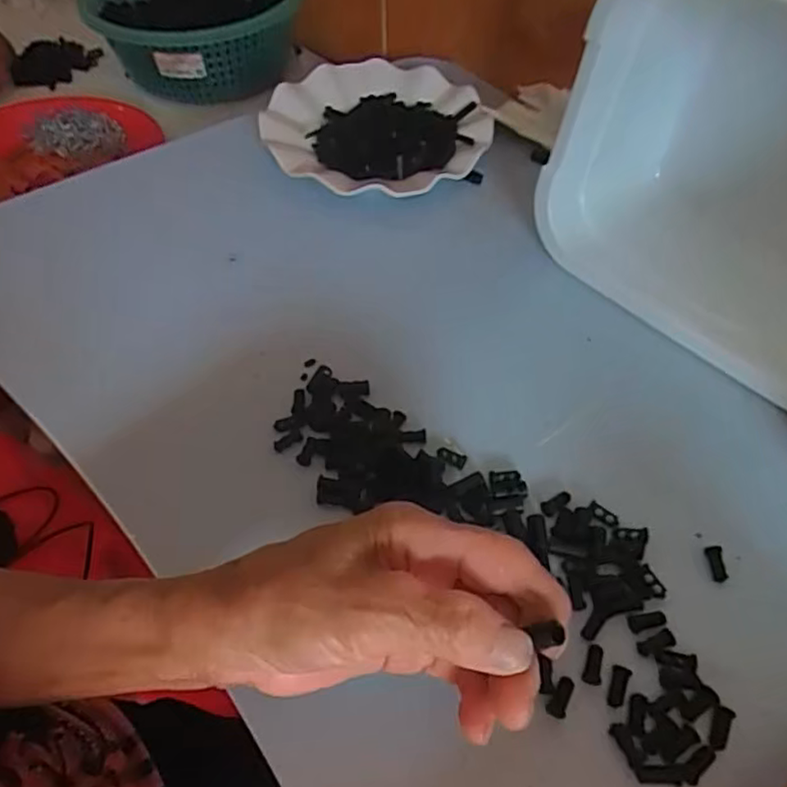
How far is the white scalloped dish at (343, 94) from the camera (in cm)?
52.8
